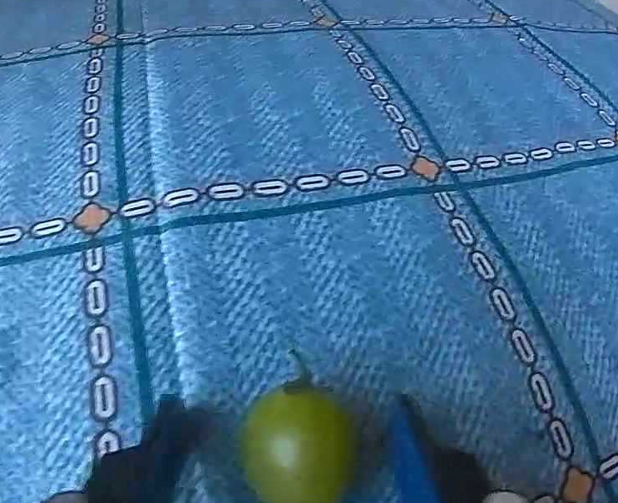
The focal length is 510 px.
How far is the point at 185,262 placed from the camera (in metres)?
0.156

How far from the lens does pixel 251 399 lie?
13.1 cm

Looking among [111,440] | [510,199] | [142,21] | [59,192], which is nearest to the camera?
[111,440]

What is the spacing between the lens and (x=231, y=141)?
193mm

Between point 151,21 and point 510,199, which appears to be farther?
point 151,21

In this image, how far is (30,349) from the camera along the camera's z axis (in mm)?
129

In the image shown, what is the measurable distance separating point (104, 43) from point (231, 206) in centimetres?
13.7

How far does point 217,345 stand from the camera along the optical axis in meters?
0.140

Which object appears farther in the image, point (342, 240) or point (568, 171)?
point (568, 171)

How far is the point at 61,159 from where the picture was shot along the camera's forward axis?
0.177 m

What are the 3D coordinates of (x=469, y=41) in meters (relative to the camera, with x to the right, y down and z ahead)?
(0.096, -0.126, 0.279)

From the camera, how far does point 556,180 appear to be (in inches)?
8.10

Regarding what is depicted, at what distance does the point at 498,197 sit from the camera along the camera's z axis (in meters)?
0.195

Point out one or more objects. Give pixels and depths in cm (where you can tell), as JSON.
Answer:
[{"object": "blue checked tablecloth", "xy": [289, 134], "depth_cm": 20.0}, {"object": "stem", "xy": [304, 379]}]

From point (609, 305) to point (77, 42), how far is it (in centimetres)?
27.4

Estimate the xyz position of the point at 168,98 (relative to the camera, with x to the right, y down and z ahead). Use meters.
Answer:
(-0.059, -0.066, 0.207)

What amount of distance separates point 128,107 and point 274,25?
0.107 m

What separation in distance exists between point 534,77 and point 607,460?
20.9cm
